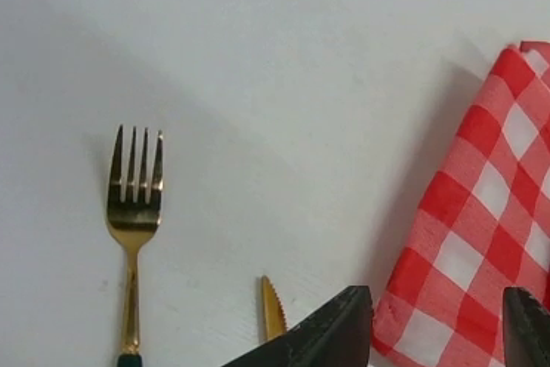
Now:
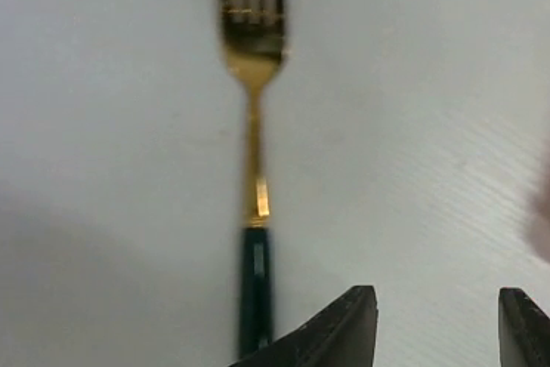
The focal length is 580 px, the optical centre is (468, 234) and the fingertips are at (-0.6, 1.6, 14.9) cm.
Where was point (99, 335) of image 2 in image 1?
out of view
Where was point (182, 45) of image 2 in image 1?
[75, 219]
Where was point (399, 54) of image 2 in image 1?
[243, 221]
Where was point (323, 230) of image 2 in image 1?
[184, 353]
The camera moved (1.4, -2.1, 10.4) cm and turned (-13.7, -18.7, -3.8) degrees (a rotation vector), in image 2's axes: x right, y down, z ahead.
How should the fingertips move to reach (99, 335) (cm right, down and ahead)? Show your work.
Match in image 1: out of view, so can't triangulate
Estimated depth ≈ 19.9 cm
Right of the camera = (x − centre x) × depth / focal length = (99 − 468) × 19.9 / 580 = -12.7 cm
Down from the camera = (y − centre y) × depth / focal length = (335 − 234) × 19.9 / 580 = 3.5 cm
Offset = (right, down, depth) − fingertips = (-12.7, 3.5, 19.9) − (-0.6, 1.6, 14.9) = (-12.1, 1.9, 5.0) cm
Would the fingertips close on that exact spot? no
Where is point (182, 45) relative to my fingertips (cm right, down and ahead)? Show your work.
Match in image 1: (75, 219)
Lens distortion: small
Without the rotation = (75, 219) rotated by (13.7, 18.7, 3.8) degrees = (305, 70)
Shift in x = 305 − 182 = 123 px
Pixels from centre = 305 − 468 = -163 px
Depth = (focal length × move right − pixels from centre × move ahead) / shift = (580 × 1.4 − (-163) × 10.4) / 123 = (812 − (-1695.2)) / 123 = 2507.2 / 123 = 20.4 cm
Right of the camera ≈ -10.2 cm
Down from the camera ≈ -6.7 cm
Offset = (right, down, depth) − fingertips = (-10.2, -6.7, 20.4) − (-0.6, 1.6, 14.9) = (-9.6, -8.3, 5.5) cm
Would the fingertips close on that exact spot? no
